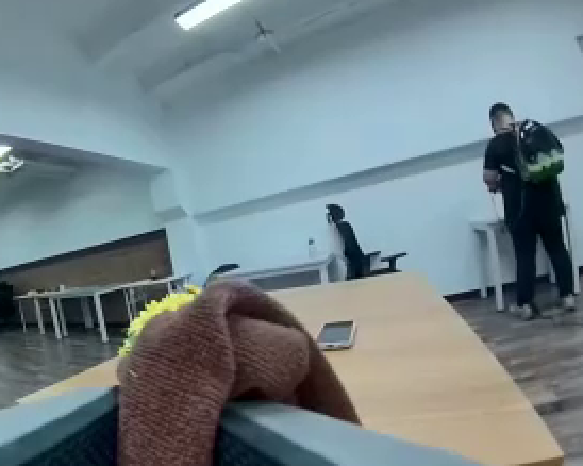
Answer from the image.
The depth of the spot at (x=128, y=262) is 13.7 ft.
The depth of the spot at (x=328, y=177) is 11.5 ft.
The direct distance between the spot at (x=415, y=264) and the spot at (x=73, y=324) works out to 16.7 ft.
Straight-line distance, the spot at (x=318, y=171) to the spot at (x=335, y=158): 0.7 ft.
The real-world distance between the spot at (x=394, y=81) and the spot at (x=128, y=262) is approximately 13.2 ft.
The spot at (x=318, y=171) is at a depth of 11.6 ft.
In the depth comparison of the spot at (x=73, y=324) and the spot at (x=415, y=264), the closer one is the spot at (x=415, y=264).
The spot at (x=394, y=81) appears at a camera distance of 10.7 ft.
